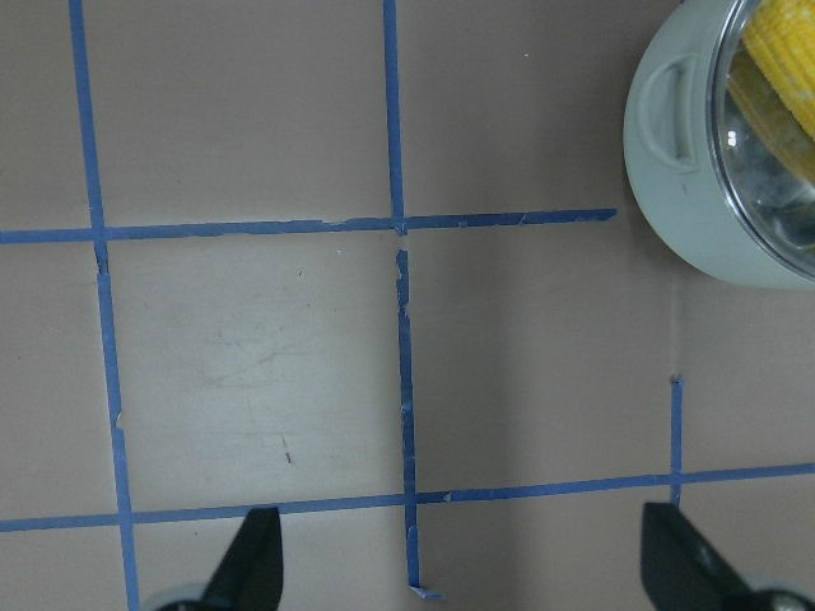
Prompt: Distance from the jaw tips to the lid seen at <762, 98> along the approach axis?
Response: 0.318m along the approach axis.

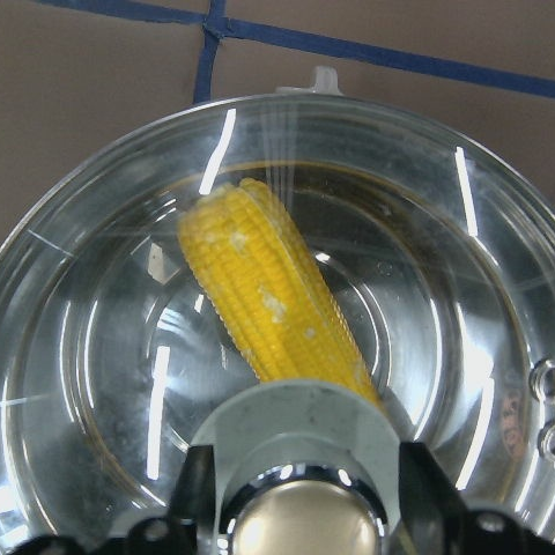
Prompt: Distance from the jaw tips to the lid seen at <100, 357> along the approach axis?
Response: 0.091m along the approach axis.

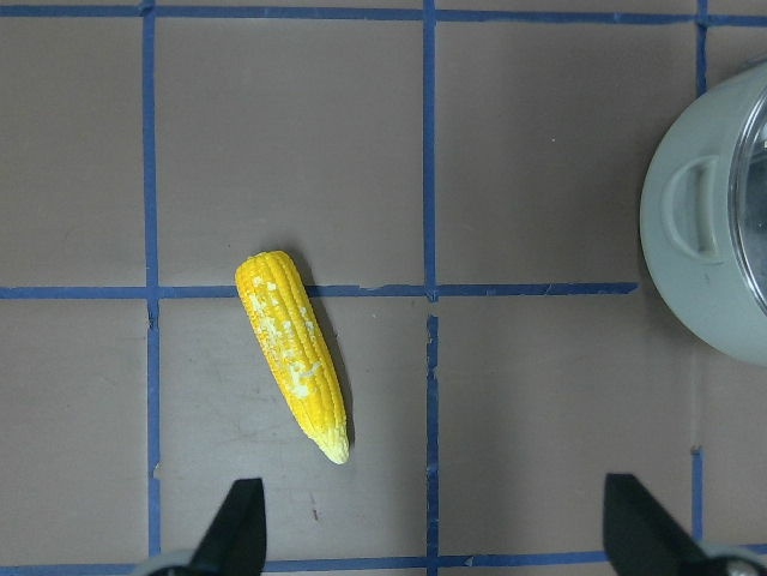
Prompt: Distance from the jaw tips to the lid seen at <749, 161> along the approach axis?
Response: 0.223m along the approach axis.

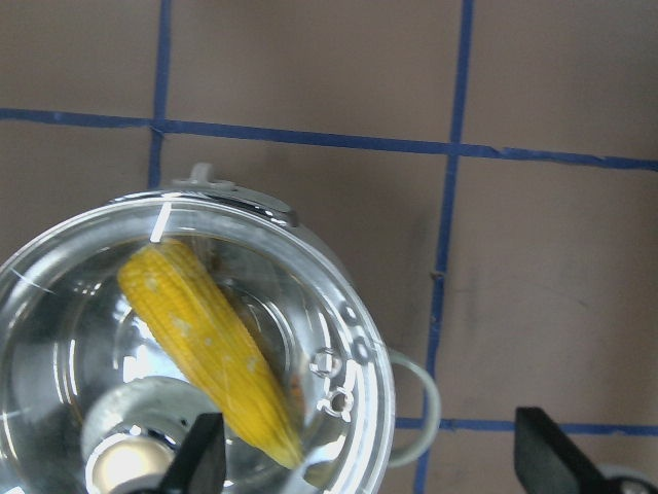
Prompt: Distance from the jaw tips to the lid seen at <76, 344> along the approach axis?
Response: 0.162m along the approach axis.

